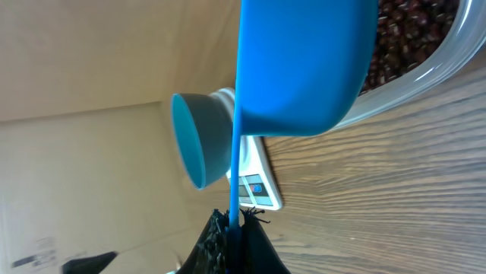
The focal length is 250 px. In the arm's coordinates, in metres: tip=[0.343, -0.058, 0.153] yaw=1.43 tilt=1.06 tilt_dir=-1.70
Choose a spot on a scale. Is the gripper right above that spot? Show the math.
Scale: pixel (259, 189)
Spot straight below the gripper: (451, 137)
Error right in the picture ≈ -0.214 m
Error up in the picture ≈ -0.182 m
Picture right, in the arm's axes = (cos(yaw), sin(yaw)) = (cos(1.43), sin(1.43)) = (0.140, 0.990)
Picture up, in the arm's axes = (-sin(yaw), cos(yaw)) = (-0.990, 0.140)
Move = error right × picture right + error up × picture up = -0.214 × (0.140, 0.990) + (-0.182) × (-0.990, 0.140) = (0.150, -0.237) m
New position = tip + move = (0.343, -0.058) + (0.150, -0.237) = (0.493, -0.295) m
Distance to move = √(0.150² + (-0.237)²) = 0.280 m
Lined up (within 0.02 m)? 0.280 ≥ 0.02, so no
